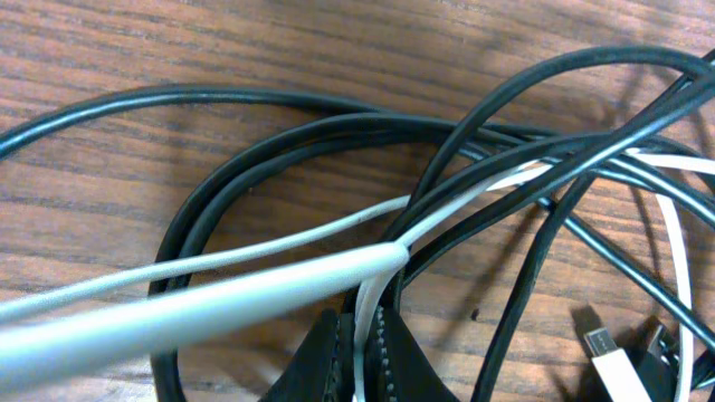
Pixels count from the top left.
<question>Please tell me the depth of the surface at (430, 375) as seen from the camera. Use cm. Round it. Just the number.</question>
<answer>6</answer>
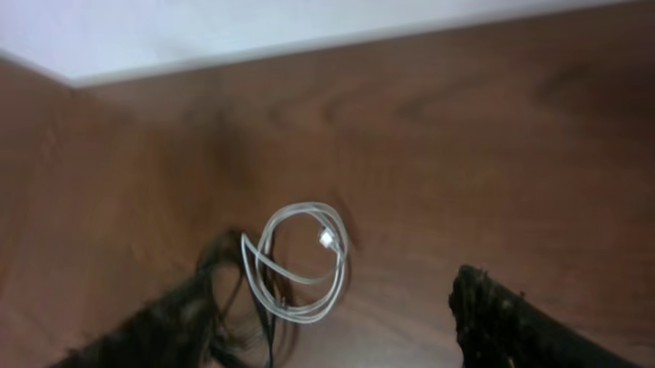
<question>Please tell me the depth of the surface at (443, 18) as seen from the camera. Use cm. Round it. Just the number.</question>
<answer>37</answer>
